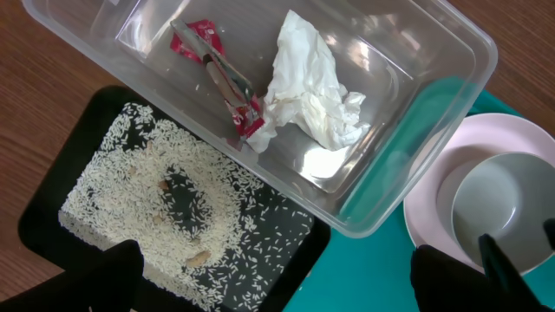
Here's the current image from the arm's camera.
What's the camera's distance to the point at (471, 229), in mm? Digits only. Answer: 318
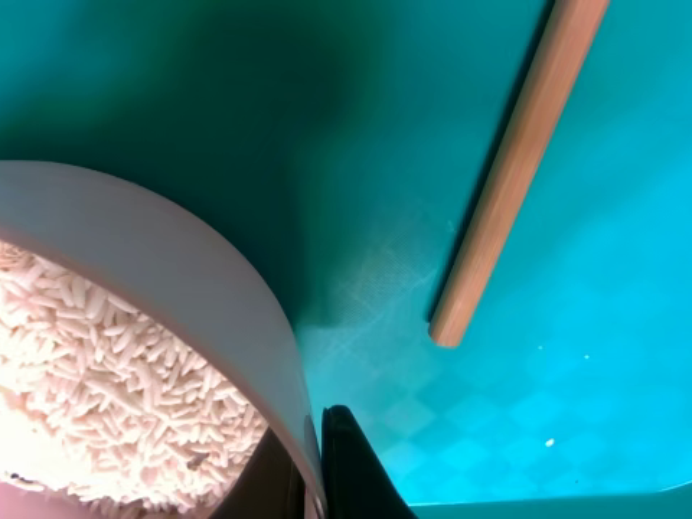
What's the camera's distance to the point at (616, 114), in mm? Digits only. Answer: 93
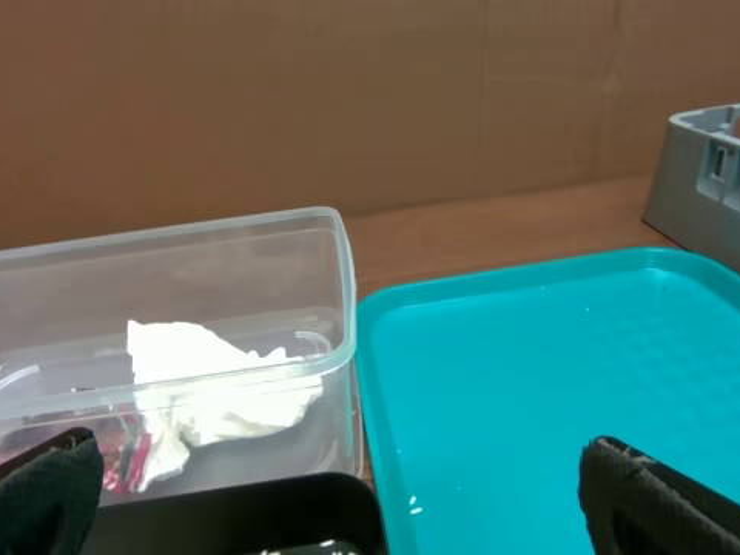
What's the camera's distance to the point at (48, 201), in mm? Digits only. Answer: 588
